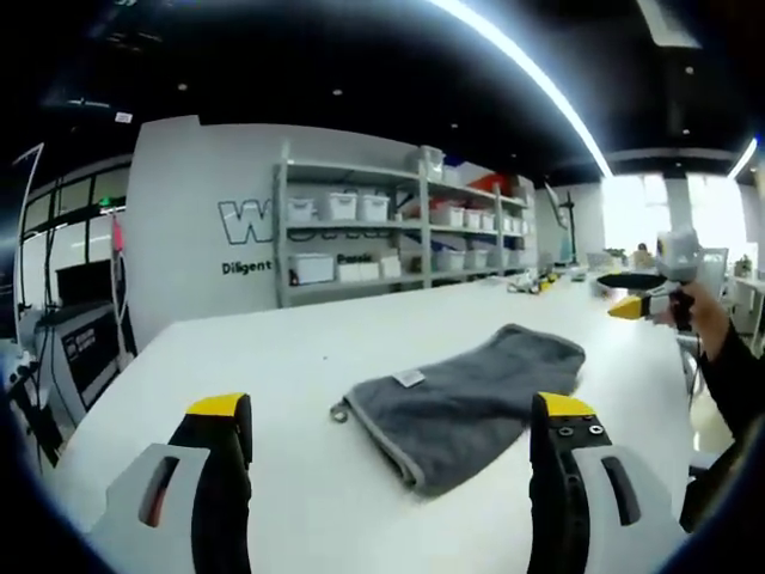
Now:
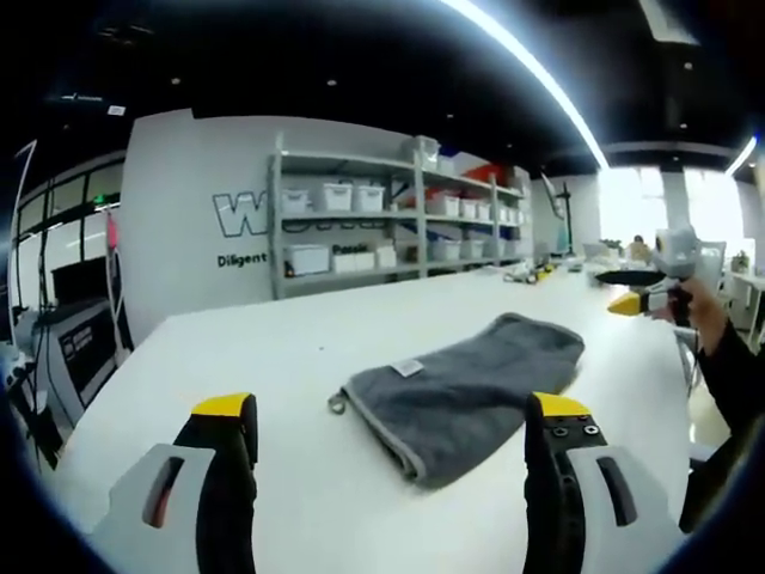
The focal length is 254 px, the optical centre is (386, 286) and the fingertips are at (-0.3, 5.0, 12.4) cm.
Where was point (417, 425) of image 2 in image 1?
[418, 435]
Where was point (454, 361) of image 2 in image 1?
[456, 372]
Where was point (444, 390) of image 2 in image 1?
[446, 401]
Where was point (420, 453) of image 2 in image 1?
[420, 462]
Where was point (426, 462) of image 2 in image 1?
[425, 471]
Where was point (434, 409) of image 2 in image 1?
[436, 420]
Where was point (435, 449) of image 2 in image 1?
[434, 459]
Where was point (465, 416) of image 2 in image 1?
[466, 427]
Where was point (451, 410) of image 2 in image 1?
[452, 421]
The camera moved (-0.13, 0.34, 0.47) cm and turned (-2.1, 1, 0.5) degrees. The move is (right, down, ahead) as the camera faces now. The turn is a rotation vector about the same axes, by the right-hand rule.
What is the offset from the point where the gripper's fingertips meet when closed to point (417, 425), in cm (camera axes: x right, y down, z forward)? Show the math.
Same point in image 1: (418, 435)
Lens distortion: too large to triangulate
Depth by eye ≈ 20.5 cm
Right of the camera ≈ 2.8 cm
Down from the camera ≈ 12.6 cm
Offset = (right, down, depth) - fingertips = (2.8, 12.6, 20.5) - (-0.3, 5.0, 12.4) = (3.1, 7.6, 8.1) cm
Between the fingers? no
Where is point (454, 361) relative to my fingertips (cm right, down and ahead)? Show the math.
Same point in image 1: (456, 372)
Lens distortion: small
Without the rotation = (456, 372) rotated by (2.1, -1, -0.5) degrees = (451, 361)
Shift in x = 451 - 454 = -3 px, too small to triangulate
Depth by eye ≈ 32.4 cm
Right of the camera ≈ 9.2 cm
Down from the camera ≈ 10.2 cm
Offset = (right, down, depth) - fingertips = (9.2, 10.2, 32.4) - (-0.3, 5.0, 12.4) = (9.5, 5.2, 20.0) cm
Between the fingers? no
